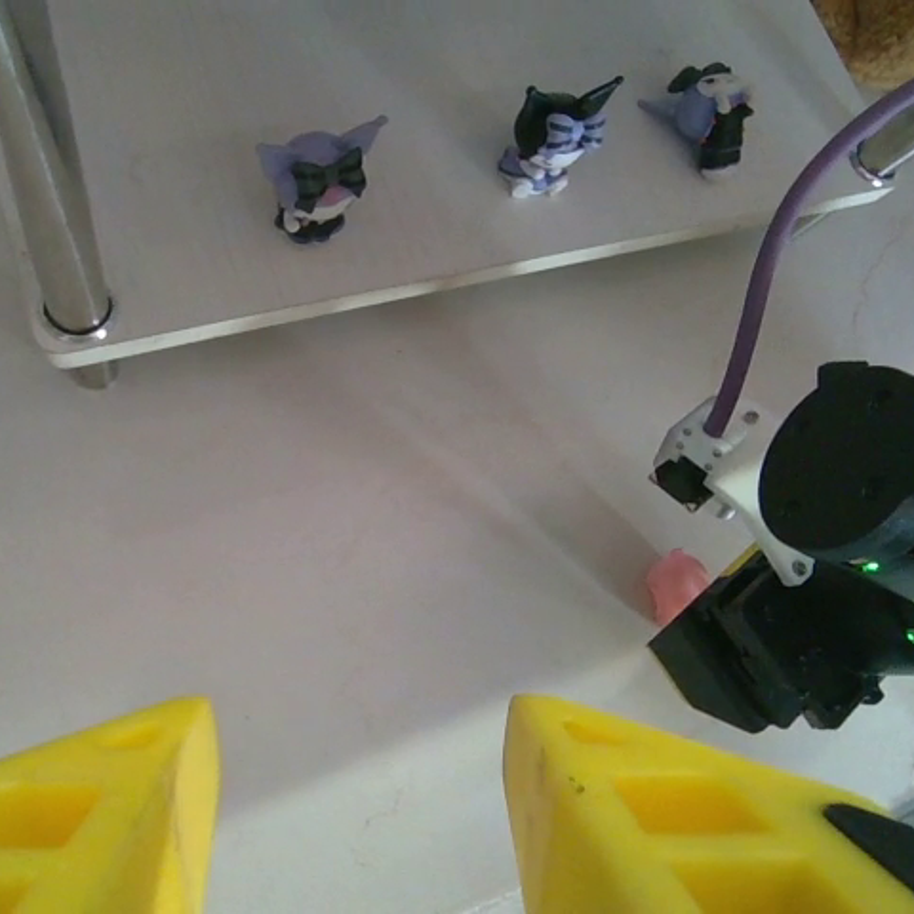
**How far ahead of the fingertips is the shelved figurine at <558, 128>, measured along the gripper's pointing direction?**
295 mm from the fingertips.

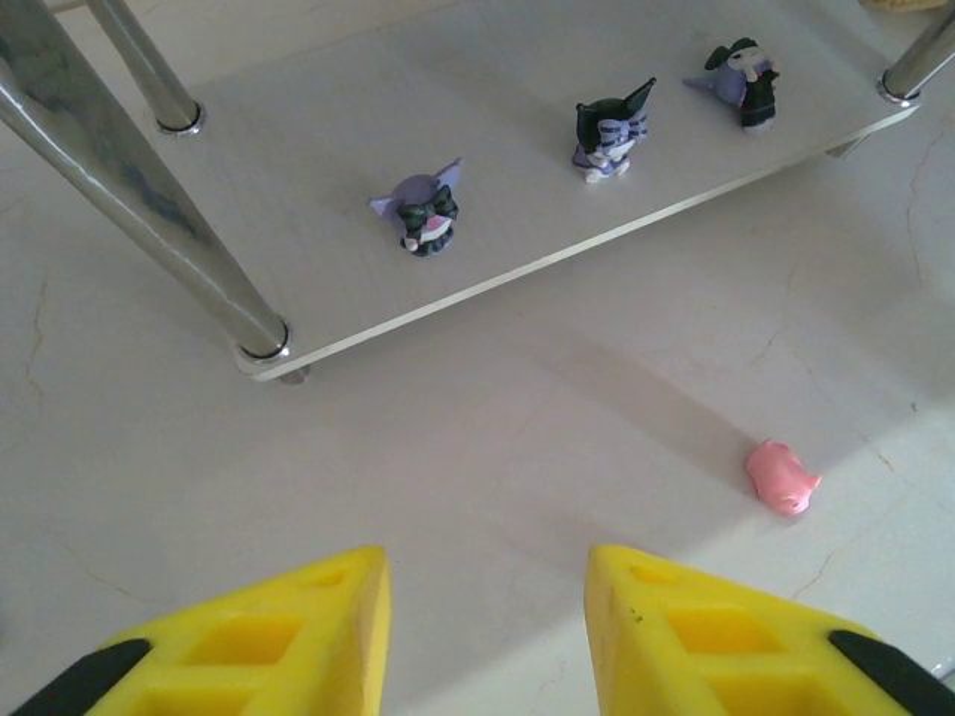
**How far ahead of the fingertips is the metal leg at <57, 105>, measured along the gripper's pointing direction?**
84 mm from the fingertips.

